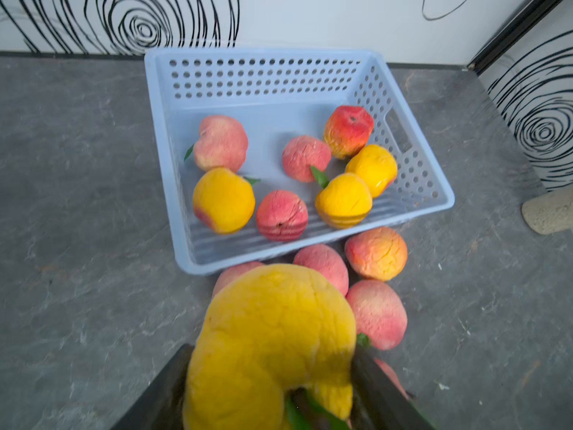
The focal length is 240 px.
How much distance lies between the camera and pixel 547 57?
0.554 meters

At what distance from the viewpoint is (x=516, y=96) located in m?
0.606

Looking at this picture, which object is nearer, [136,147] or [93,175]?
[93,175]

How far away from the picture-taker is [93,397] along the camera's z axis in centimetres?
21.5

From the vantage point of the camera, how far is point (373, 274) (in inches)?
11.72

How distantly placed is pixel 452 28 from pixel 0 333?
86.6 cm

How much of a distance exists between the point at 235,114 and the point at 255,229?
17.8cm

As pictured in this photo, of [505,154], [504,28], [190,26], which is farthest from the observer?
[504,28]

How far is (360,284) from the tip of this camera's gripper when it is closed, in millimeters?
213

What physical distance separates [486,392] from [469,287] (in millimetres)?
128

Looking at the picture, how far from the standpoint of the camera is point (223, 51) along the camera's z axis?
11.97 inches

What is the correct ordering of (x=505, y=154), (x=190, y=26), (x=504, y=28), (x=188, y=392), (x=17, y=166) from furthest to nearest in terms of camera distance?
(x=504, y=28), (x=505, y=154), (x=190, y=26), (x=17, y=166), (x=188, y=392)

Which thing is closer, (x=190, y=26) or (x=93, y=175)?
(x=93, y=175)

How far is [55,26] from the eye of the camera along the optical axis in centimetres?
32.3

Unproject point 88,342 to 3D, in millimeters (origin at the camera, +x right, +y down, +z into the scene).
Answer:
(-201, 121, 228)

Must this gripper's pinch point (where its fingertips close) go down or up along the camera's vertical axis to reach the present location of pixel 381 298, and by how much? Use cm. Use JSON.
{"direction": "down", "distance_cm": 3.2}

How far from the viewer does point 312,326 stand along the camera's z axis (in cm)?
7.8

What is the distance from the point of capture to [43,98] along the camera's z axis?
0.975 ft

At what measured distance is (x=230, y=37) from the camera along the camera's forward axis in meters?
0.419

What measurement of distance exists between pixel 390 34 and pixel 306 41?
18.6cm

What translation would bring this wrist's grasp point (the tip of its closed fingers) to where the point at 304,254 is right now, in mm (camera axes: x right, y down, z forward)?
(26, -9, 180)

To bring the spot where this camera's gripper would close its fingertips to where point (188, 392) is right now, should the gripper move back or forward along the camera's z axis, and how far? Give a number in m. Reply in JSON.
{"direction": "back", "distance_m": 0.024}

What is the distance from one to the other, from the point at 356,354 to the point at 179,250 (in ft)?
0.559

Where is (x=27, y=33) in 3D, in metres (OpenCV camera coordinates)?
(-0.371, -0.244, 0.317)

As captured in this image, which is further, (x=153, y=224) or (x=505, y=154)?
(x=505, y=154)

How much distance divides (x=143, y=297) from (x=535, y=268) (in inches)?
24.06

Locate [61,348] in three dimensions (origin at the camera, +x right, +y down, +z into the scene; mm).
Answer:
(-223, 124, 220)
